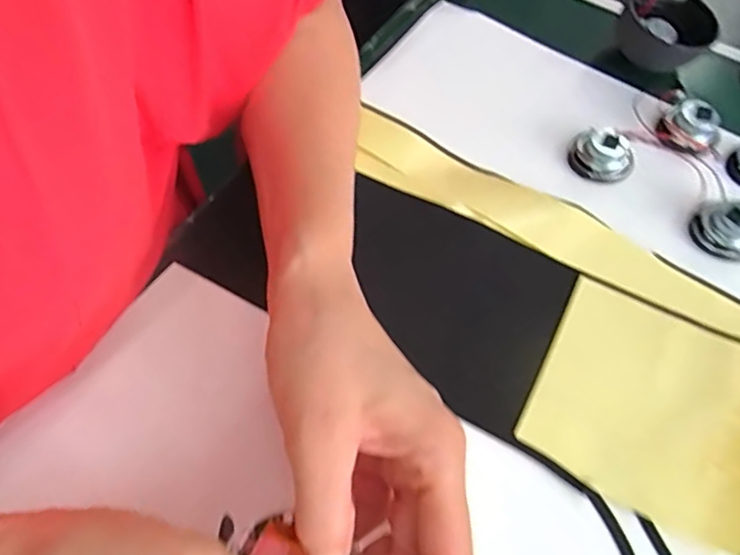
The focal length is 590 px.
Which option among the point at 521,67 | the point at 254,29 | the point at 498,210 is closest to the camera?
the point at 254,29

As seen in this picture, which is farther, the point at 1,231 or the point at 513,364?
the point at 513,364

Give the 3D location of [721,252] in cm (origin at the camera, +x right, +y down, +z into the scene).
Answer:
(19.5, -1.5, 34.9)

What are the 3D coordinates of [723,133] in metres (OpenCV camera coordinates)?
(0.221, -0.091, 0.388)

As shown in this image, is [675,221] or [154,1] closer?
[154,1]

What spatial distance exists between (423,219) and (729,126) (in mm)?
205

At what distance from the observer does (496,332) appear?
1.195ft

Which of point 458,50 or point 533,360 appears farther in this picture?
point 458,50

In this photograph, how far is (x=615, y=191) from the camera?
0.37 metres

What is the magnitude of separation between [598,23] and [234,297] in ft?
1.09

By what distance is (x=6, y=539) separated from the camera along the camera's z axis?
7.75 inches

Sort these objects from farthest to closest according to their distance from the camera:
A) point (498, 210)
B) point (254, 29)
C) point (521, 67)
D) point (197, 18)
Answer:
point (521, 67)
point (498, 210)
point (254, 29)
point (197, 18)

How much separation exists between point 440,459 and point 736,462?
0.16 m

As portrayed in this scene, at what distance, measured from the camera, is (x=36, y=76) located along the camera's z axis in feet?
0.62

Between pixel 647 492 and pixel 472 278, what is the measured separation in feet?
0.46

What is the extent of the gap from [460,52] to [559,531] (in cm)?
31.3

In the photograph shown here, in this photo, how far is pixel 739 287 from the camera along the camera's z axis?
344mm

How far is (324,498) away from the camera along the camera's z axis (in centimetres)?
21.3

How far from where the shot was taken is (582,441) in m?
0.30

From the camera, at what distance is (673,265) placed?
34.7cm

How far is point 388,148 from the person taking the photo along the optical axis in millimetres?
374

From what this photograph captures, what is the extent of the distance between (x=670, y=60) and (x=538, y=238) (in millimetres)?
161

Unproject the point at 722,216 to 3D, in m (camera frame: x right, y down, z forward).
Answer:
(0.196, -0.035, 0.348)
